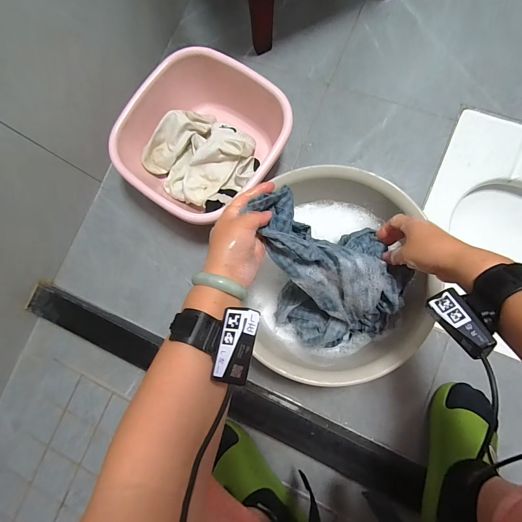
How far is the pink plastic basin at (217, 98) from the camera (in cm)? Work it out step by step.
Opposite edges: (251, 68), (151, 201)
True size ≈ 33.2 cm
Size in pixels = √((251 − 151)² + (201 − 68)²) = 166 px
Focal length ≈ 300 px
Distance = focal length × true size ÷ size in pixels = 300 × 33.2 ÷ 166 = 60.0 cm
